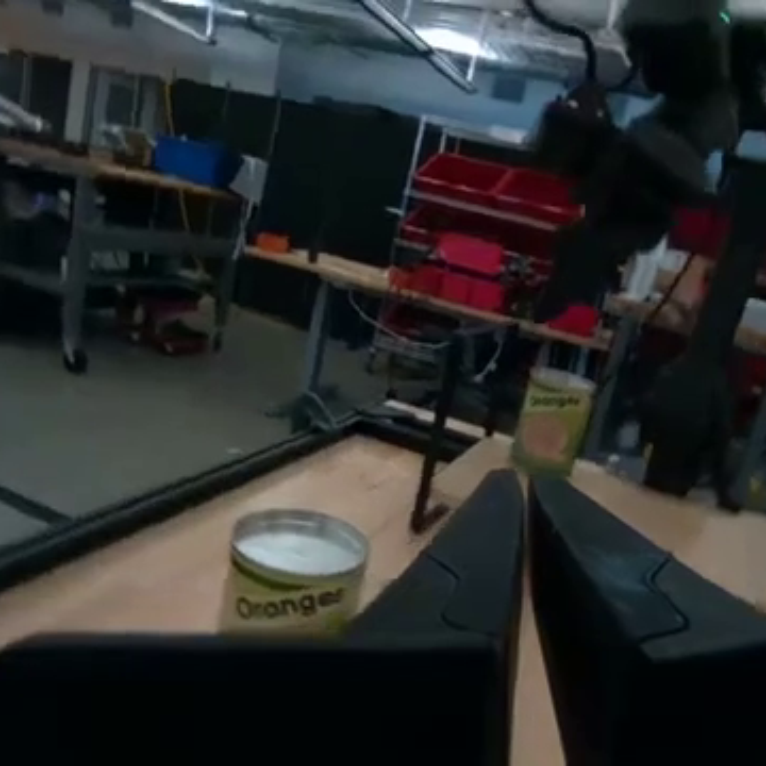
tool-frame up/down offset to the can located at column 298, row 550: down 5.1 in
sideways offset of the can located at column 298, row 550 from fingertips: left 3.7 in
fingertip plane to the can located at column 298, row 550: 7.5 in
